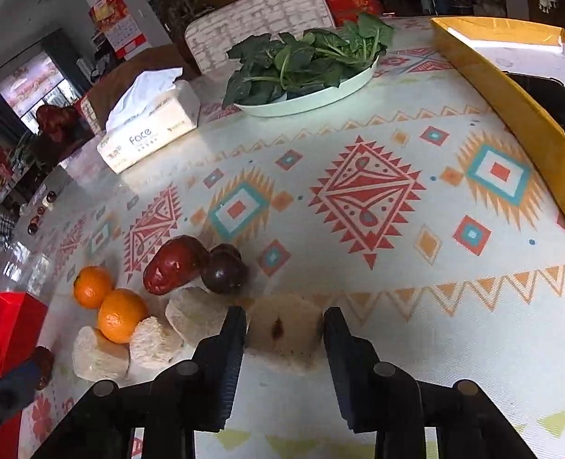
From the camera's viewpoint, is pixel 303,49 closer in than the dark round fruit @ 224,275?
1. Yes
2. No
2
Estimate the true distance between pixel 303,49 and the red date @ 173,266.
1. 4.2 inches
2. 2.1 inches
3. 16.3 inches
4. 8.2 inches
4
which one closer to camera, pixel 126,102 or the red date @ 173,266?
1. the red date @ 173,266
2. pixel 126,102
1
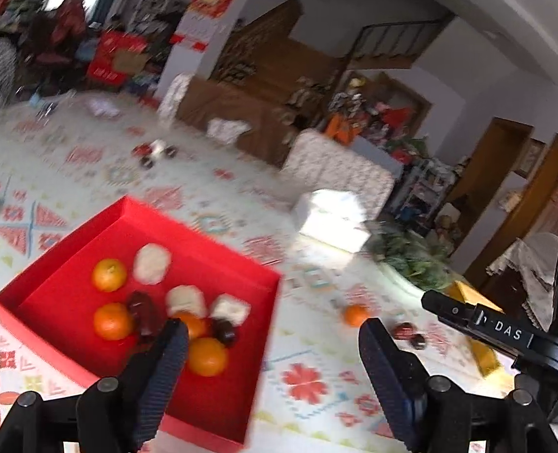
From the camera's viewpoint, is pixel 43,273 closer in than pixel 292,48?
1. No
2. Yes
2
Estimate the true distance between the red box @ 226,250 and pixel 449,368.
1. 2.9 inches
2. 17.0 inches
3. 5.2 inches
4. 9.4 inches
2
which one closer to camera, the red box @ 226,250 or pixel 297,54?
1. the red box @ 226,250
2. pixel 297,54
1
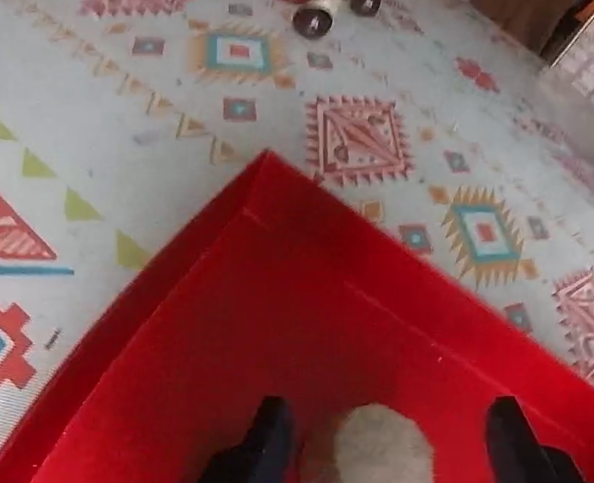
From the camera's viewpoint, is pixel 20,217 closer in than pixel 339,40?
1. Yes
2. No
1
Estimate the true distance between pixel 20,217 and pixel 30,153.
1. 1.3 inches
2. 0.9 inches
1
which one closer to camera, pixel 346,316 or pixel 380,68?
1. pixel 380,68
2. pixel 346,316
2
